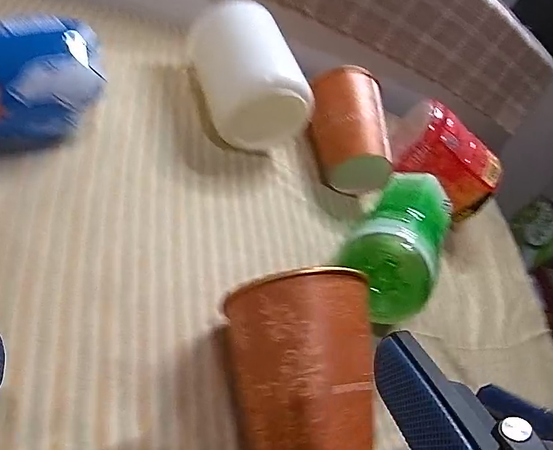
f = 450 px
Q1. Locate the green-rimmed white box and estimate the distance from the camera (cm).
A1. I don't see the green-rimmed white box anywhere in the frame.

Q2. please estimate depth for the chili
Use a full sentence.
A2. I can't spot any chili.

Q3. Depth reading at the spot at pixel [227, 128]? Use a full sentence.
A3. In camera coordinates, the spot at pixel [227, 128] has a depth of 28.6 cm.

Q4. What depth would a depth sensor at the camera report for the white cup? Use a full sentence.
A4. Looking through the camera, the white cup is about 27.0 cm away.

Q5. How far is the spot at pixel [187, 361] away from the spot at pixel [309, 377]? Use a full sentence.
A5. The spot at pixel [187, 361] and the spot at pixel [309, 377] sit about 6.4 cm from each other.

Q6. Is there a green bottle in this image?
A6. Yep.

